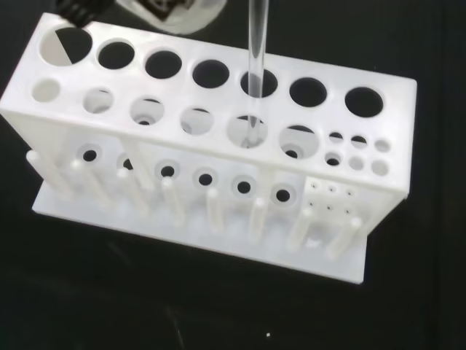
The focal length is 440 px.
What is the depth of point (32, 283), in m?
0.294
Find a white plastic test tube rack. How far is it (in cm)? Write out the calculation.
Position in the image: (138, 153)
Endpoints: (186, 244), (222, 47)
Apparent size = sqrt((222 - 186)^2 + (244 - 47)^2) = 200 px
Actual size: about 13.2 cm
Depth = focal length * actual size / apparent size = 440 * 13.2 / 200 = 29.0 cm
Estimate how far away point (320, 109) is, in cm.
24.7
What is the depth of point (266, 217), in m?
0.308
